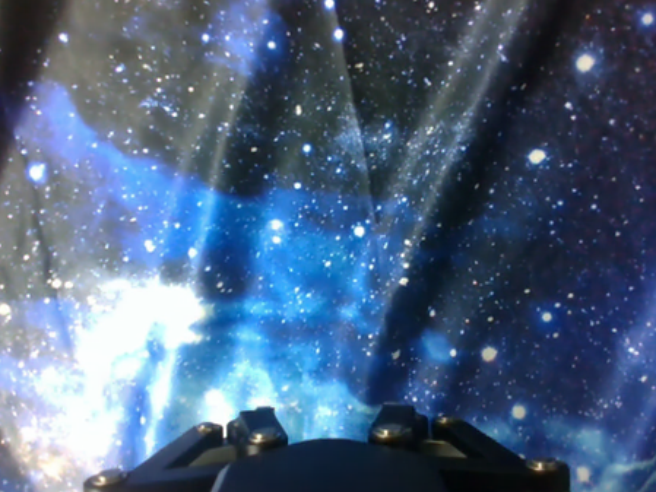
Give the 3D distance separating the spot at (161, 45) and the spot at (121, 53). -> 2.4 cm
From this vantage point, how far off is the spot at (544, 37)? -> 35.5 cm
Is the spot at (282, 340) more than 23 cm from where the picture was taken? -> yes
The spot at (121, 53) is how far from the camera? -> 38.8 cm
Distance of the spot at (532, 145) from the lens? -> 36.6 cm
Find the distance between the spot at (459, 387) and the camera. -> 39.0 cm
